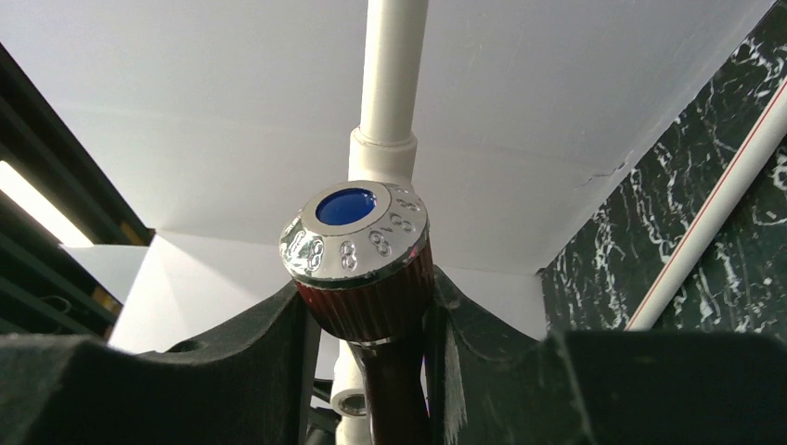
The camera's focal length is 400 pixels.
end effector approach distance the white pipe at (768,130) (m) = 0.23
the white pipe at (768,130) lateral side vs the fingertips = right
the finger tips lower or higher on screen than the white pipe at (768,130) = lower
